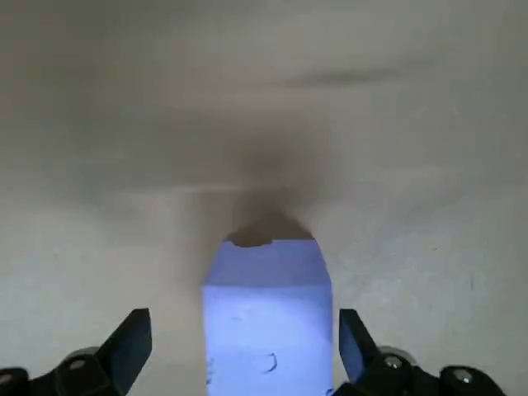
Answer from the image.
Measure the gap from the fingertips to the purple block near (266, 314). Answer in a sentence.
The distance from the fingertips to the purple block near (266, 314) is 22 millimetres.

